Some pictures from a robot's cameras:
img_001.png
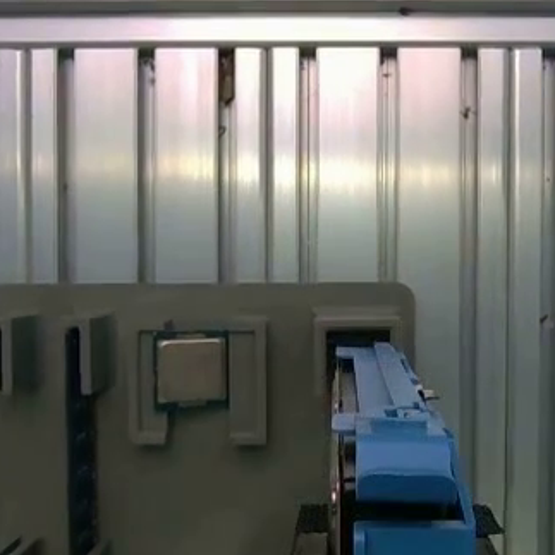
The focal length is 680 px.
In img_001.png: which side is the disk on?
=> right
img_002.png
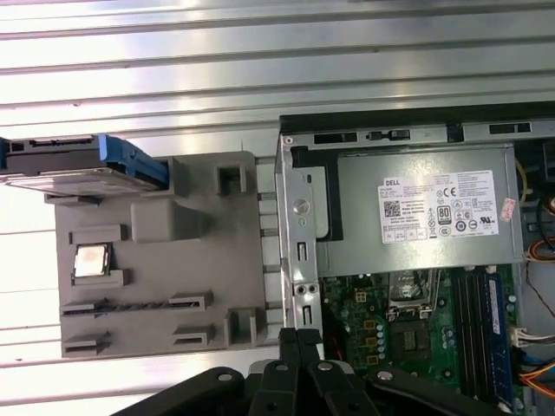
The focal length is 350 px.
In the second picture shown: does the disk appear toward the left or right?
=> left
